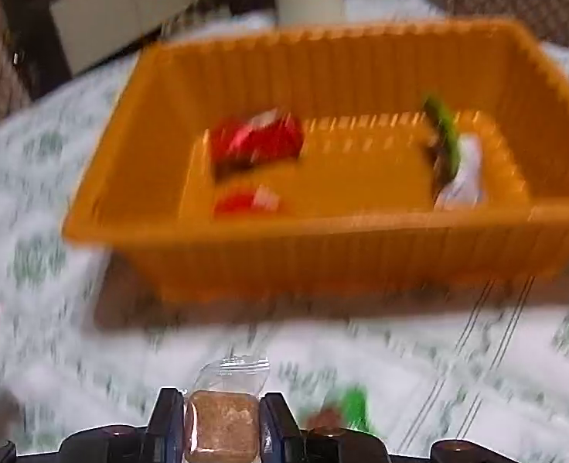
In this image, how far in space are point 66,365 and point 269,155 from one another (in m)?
0.182

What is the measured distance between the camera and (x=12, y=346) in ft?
0.929

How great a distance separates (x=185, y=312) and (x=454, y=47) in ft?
0.851

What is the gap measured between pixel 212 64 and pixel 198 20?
2.246m

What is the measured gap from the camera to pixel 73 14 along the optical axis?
6.593 ft

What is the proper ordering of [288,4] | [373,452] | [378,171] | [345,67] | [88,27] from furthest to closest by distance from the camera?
[88,27] > [288,4] > [345,67] > [378,171] > [373,452]

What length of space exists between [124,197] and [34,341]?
0.301ft

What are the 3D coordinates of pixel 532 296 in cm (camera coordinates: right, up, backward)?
(12.8, -3.2, -27.6)

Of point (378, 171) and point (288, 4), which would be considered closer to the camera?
point (378, 171)

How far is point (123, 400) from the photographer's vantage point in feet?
0.830

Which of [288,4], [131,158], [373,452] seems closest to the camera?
[373,452]

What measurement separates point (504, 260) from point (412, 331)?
0.059 m

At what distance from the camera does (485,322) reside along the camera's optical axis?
0.267 meters

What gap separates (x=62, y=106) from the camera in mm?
492

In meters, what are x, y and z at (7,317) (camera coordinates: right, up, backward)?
(-0.158, -0.048, -0.301)

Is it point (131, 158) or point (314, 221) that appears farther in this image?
point (131, 158)

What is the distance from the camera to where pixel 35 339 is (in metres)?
0.286

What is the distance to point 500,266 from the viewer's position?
0.278 meters

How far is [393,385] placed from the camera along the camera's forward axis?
24.7 centimetres

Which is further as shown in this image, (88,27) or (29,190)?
(88,27)

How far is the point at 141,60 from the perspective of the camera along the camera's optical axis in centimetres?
38.2

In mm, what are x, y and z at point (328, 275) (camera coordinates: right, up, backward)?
(21, -21, -281)

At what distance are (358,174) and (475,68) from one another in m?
0.124
